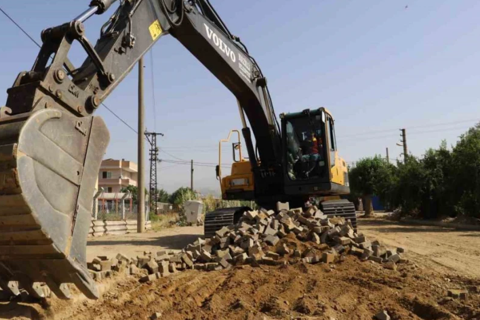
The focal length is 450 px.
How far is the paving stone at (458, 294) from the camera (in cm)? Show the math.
Opposite edges: (447, 292), (468, 295)
Real span ≈ 23.9 cm
Span in pixels = sqrt((468 - 447)^2 + (295 - 292)^2) = 21 px
Depth = focal length * real span / span in pixels = 450 * 23.9 / 21 = 512.1 cm
